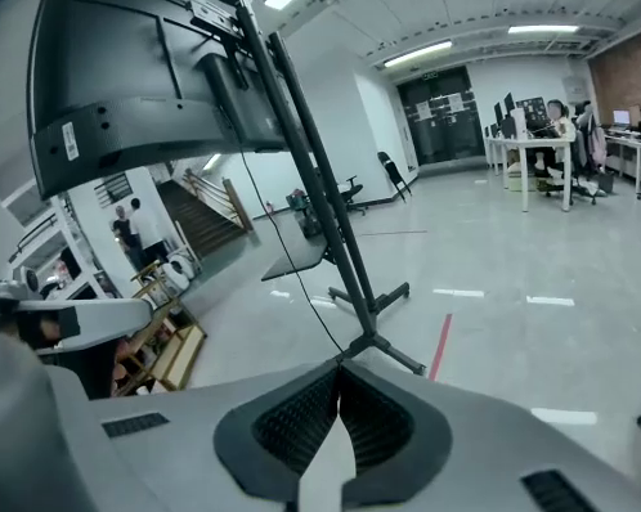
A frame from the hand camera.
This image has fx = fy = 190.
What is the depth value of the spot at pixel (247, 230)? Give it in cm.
443

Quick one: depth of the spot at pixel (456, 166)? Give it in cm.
410

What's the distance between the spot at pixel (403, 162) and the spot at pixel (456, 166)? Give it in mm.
1673

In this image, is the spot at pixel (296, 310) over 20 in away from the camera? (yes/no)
Yes

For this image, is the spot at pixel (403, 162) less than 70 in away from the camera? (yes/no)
No

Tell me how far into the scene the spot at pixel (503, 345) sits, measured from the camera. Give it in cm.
60

